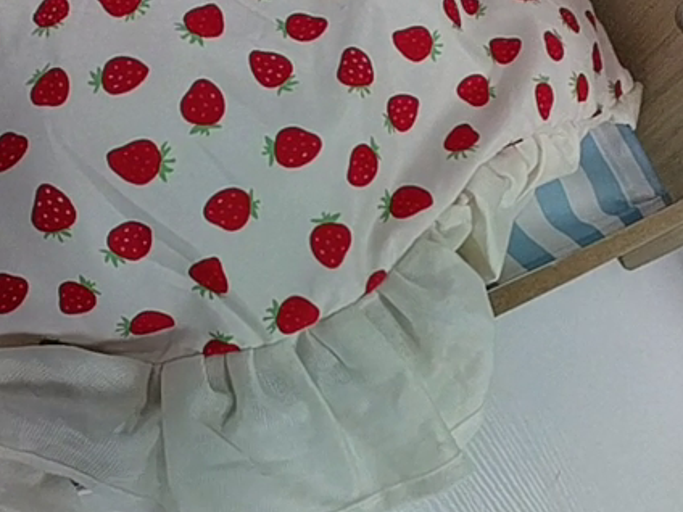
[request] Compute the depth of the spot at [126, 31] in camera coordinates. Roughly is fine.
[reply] The depth is 0.18m.
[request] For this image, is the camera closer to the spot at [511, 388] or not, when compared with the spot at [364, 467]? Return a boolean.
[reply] False
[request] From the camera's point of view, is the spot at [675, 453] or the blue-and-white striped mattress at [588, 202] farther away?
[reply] I'd go with the spot at [675, 453].
